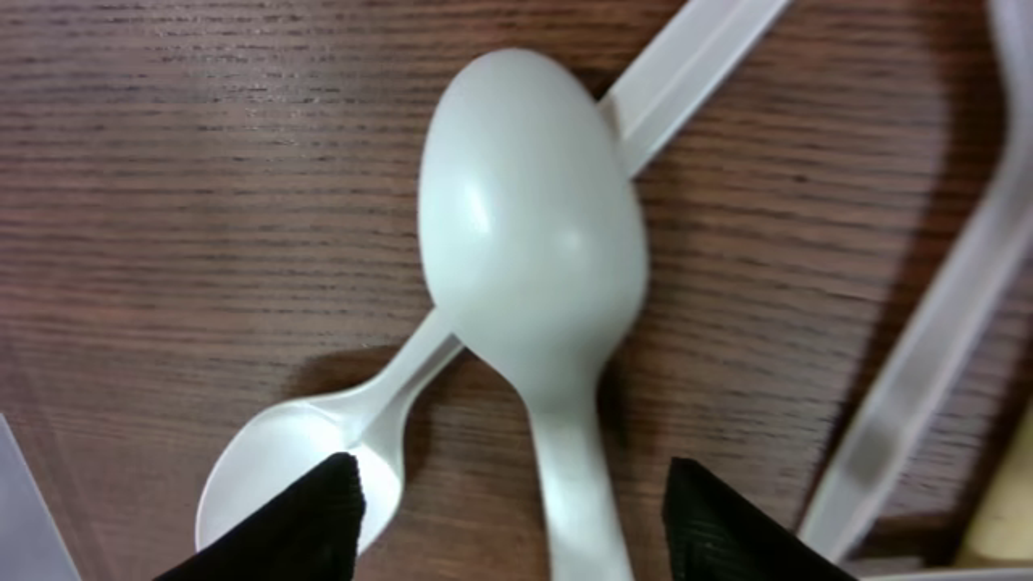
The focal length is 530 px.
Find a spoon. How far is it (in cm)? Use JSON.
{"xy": [533, 228], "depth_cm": 7.3}
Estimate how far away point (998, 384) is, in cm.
8.9
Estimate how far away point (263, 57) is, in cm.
8.6
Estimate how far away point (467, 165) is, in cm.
7.4
